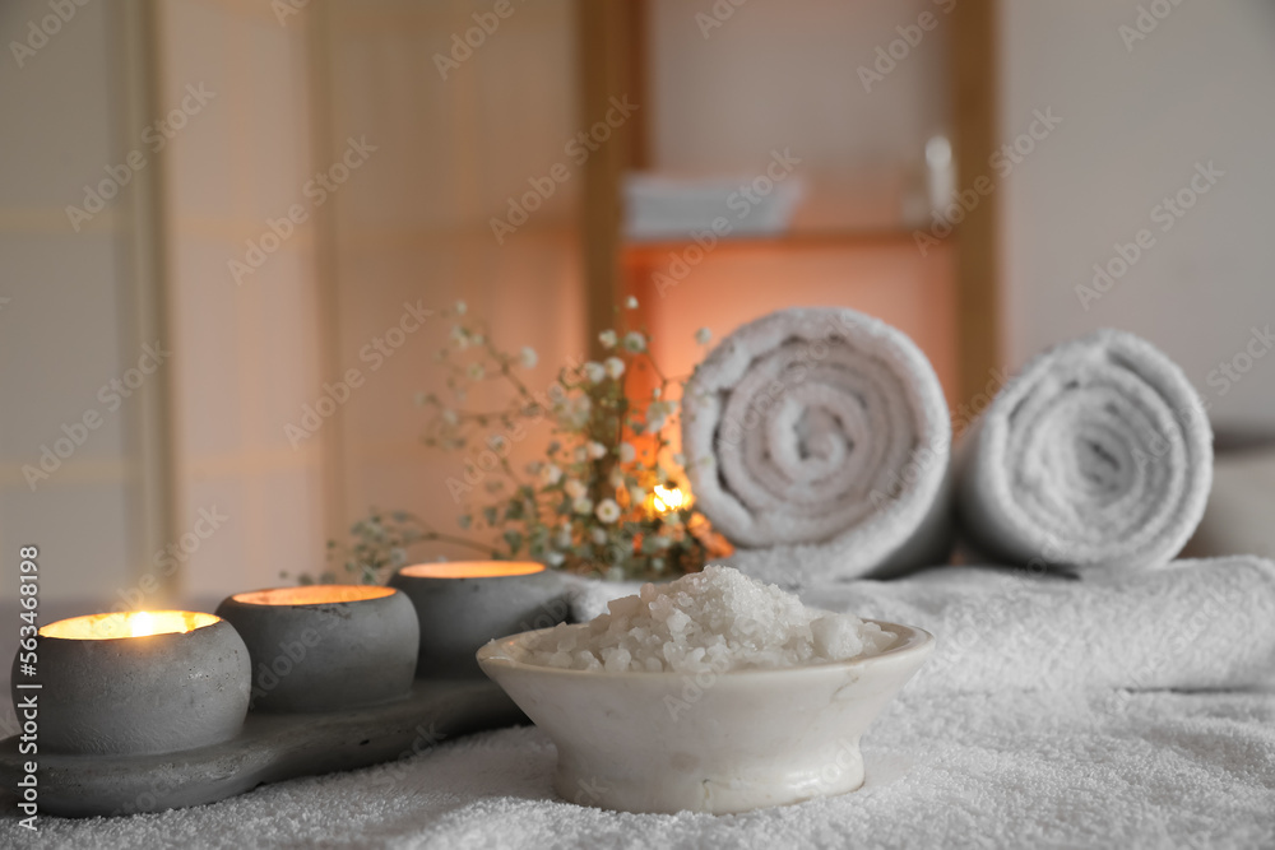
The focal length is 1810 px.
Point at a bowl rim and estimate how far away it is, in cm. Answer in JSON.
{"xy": [893, 653], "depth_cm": 50.2}
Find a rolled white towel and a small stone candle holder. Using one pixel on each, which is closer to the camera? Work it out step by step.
Rolled white towel: at (820, 447), depth ≈ 72.4 cm
Small stone candle holder: at (137, 682), depth ≈ 50.8 cm
Depths: 50.8 < 72.4
Closer to the camera: small stone candle holder
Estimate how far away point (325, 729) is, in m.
0.548
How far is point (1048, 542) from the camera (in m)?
0.692
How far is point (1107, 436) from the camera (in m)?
0.705
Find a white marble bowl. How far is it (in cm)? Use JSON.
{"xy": [708, 725], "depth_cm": 48.9}
